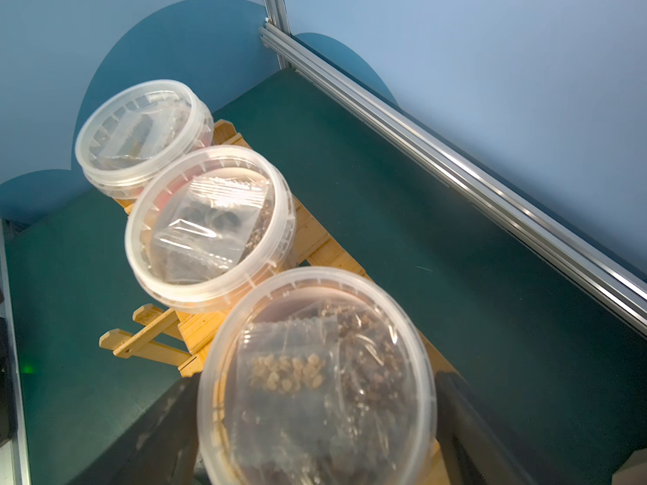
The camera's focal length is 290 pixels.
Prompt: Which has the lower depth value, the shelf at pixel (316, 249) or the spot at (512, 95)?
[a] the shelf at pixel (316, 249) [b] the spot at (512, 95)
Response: [a] the shelf at pixel (316, 249)

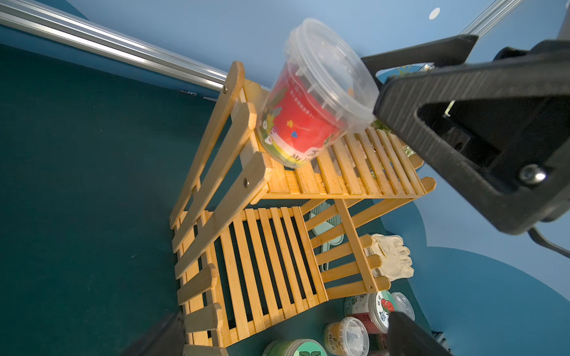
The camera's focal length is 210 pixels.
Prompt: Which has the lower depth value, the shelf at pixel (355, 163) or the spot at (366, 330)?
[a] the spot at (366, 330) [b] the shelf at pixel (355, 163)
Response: [b] the shelf at pixel (355, 163)

